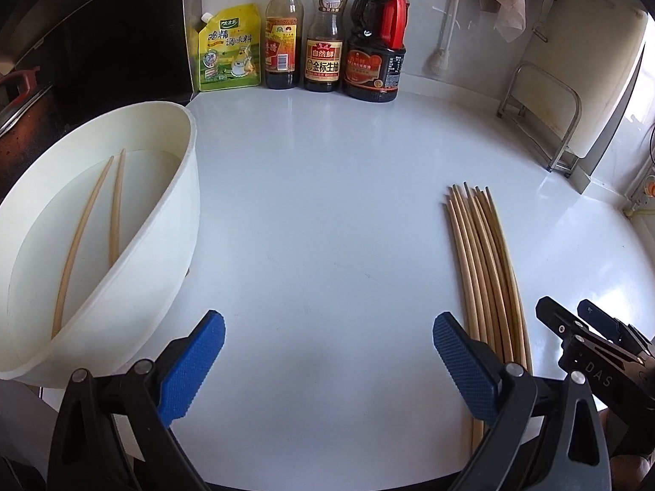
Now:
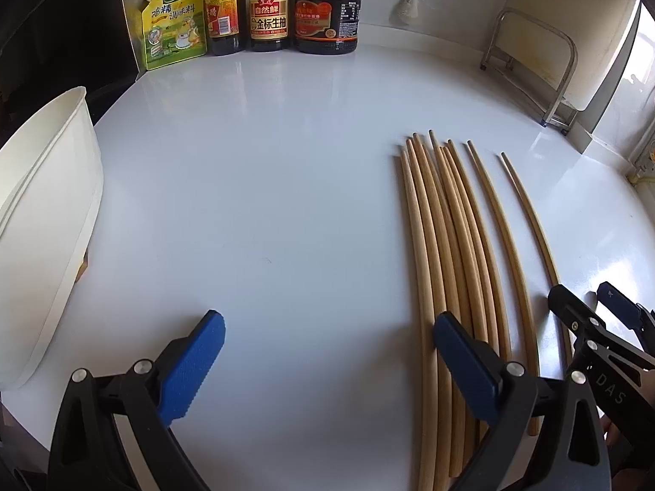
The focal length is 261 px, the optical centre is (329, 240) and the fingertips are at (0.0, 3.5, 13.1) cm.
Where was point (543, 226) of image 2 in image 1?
[548, 262]
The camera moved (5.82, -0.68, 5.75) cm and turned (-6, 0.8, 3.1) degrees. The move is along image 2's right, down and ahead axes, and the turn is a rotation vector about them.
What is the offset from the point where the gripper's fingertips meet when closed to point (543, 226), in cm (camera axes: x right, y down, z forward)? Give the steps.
In image 1: (548, 262)
Lens distortion: too large to triangulate
Depth by eye: about 16.4 cm
Right of the camera: about 18.0 cm
Down from the camera: about -1.2 cm
Offset = (right, down, depth) - fingertips = (18.0, -1.2, 16.4) - (0.0, 3.5, 13.1) = (18.0, -4.7, 3.3) cm
If I closed now, would that point be between the fingertips? no
